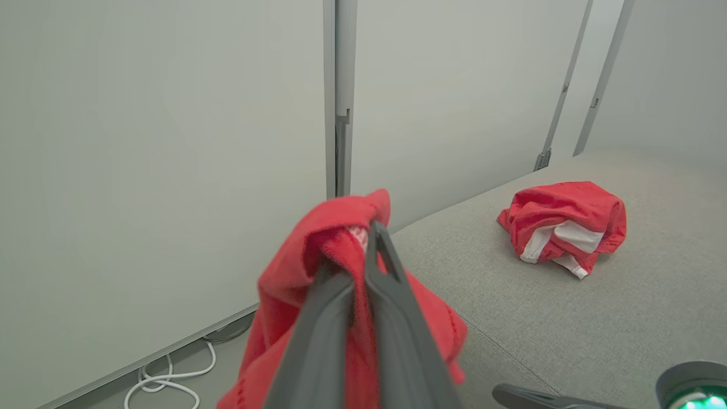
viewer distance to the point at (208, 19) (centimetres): 50.5
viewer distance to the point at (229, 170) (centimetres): 62.0
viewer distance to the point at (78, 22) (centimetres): 41.3
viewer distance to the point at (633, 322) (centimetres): 38.4
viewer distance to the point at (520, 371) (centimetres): 36.7
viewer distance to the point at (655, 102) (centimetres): 108.4
